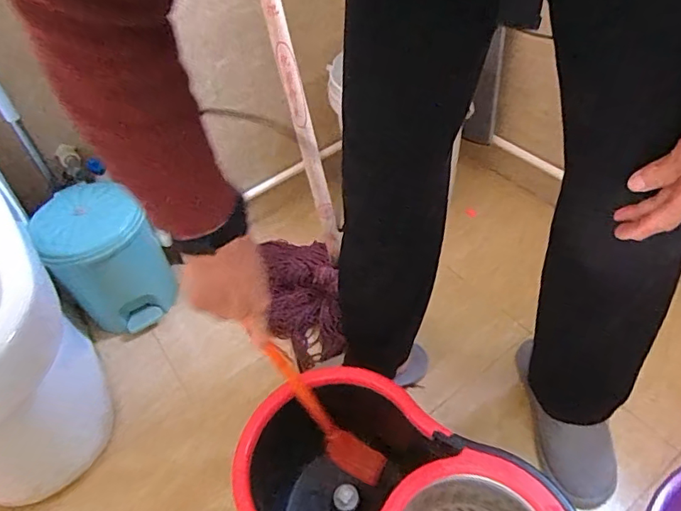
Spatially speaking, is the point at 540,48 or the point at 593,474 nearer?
the point at 593,474

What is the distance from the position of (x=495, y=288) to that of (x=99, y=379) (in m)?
0.804

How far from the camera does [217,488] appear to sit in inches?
32.36

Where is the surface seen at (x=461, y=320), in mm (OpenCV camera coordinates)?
(243, 131, 993)

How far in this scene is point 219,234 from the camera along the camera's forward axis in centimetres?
44.3

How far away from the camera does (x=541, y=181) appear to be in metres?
1.205

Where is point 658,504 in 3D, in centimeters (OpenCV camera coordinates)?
(40.4, 31.6, 62.7)

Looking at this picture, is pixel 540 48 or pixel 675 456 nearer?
pixel 675 456

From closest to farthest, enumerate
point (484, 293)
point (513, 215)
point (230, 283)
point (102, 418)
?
point (230, 283) < point (102, 418) < point (484, 293) < point (513, 215)

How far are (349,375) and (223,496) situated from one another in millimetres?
338

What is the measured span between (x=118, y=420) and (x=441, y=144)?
0.738 m

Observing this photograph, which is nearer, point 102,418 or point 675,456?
point 675,456

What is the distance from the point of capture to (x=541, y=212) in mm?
1174

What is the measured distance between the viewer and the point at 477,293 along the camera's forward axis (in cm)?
103.5

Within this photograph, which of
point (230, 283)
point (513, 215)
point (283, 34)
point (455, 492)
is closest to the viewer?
point (230, 283)

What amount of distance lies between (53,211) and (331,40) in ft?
2.121

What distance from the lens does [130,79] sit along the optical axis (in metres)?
0.314

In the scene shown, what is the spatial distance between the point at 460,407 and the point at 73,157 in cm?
91.6

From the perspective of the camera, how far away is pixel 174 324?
1.021 metres

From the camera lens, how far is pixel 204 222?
0.420 metres

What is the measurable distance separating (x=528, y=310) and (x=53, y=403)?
89.9 cm

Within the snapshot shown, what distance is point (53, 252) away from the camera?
83.8 cm

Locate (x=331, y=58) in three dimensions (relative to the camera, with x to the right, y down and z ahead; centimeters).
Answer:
(-1.9, -42.4, 106.7)
